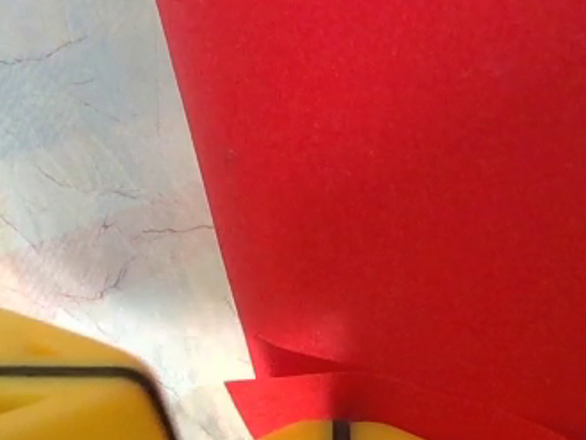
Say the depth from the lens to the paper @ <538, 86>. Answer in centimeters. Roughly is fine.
Approximately 6cm.

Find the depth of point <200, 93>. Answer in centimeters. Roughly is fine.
Approximately 9cm.

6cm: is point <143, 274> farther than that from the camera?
Yep.

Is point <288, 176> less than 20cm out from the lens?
Yep.

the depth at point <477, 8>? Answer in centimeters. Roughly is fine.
Approximately 6cm.

